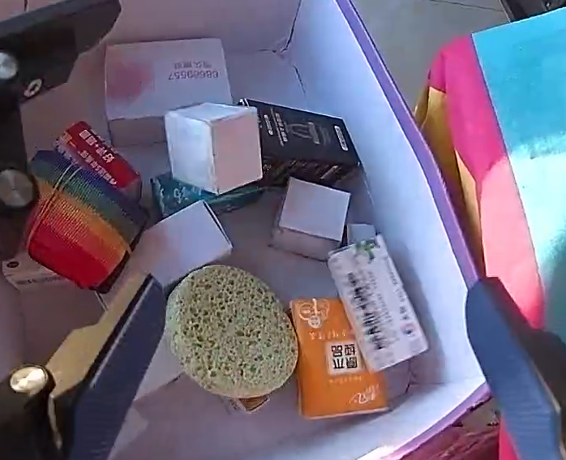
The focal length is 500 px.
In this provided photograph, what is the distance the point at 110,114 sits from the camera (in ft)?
0.995

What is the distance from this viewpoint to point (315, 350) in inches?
11.06

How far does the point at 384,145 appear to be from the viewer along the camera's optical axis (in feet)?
0.906

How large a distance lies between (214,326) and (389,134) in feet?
0.461

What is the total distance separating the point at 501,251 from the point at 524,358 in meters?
0.117

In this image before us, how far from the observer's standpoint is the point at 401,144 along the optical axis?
25.8 centimetres

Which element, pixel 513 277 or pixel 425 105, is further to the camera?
pixel 425 105

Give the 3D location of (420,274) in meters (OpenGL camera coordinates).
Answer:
(0.074, -0.025, -0.265)

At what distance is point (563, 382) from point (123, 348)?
3.31 inches

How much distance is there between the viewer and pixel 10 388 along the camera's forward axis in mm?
78

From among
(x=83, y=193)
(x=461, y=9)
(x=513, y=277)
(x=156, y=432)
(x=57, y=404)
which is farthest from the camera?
(x=461, y=9)

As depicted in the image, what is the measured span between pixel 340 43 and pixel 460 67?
8.9cm

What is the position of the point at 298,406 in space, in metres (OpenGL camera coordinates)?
(0.008, -0.108, -0.293)

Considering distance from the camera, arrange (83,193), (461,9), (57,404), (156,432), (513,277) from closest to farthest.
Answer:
(57,404)
(513,277)
(83,193)
(156,432)
(461,9)

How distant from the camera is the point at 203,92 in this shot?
1.056ft

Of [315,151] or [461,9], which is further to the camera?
[461,9]

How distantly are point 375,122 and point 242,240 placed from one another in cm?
11.3

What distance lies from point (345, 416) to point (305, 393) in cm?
3.6

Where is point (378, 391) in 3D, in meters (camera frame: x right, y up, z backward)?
(0.054, -0.096, -0.279)

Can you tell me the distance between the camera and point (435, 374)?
0.896 feet

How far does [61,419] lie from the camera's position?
75 mm

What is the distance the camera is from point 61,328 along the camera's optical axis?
0.277 meters

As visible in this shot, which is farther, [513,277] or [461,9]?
[461,9]
